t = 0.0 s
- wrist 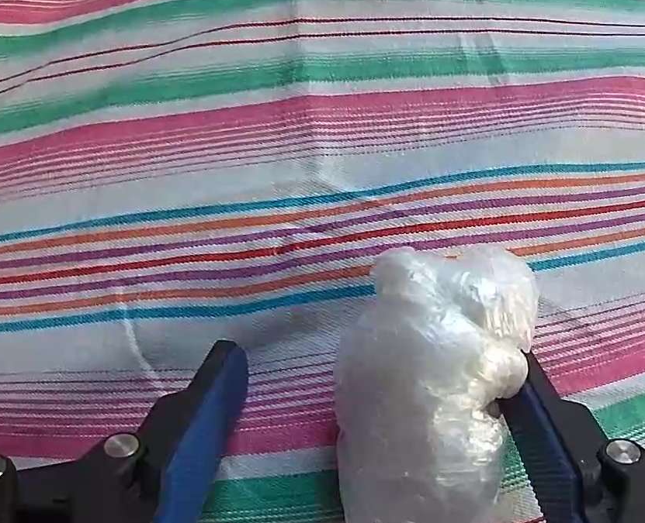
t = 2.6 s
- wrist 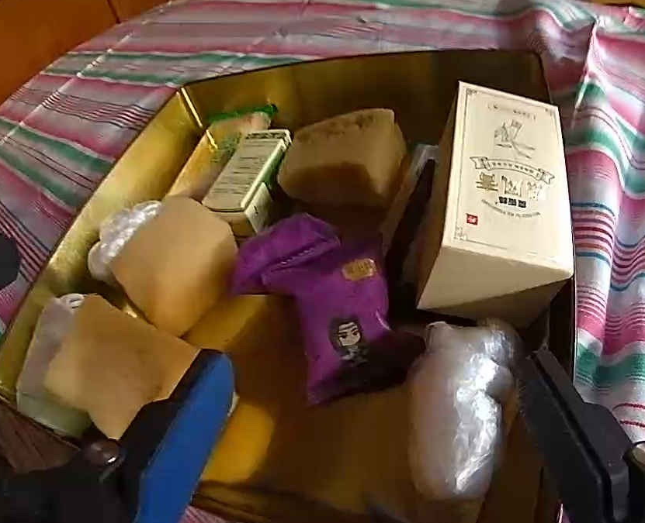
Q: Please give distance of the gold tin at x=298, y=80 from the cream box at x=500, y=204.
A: Roughly 21.2 cm
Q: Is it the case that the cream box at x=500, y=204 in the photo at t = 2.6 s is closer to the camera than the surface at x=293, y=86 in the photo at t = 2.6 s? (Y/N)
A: Y
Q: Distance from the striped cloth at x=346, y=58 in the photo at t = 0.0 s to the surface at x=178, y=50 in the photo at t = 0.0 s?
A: Roughly 6.4 cm
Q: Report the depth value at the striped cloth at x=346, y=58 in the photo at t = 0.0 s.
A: Roughly 15.9 cm
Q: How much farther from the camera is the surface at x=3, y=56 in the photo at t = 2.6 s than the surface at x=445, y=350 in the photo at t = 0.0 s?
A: 60.0 cm
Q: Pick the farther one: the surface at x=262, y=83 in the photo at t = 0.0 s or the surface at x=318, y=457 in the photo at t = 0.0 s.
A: The surface at x=262, y=83 in the photo at t = 0.0 s
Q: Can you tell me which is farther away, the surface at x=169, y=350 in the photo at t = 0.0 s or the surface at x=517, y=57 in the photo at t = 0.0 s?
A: The surface at x=517, y=57 in the photo at t = 0.0 s
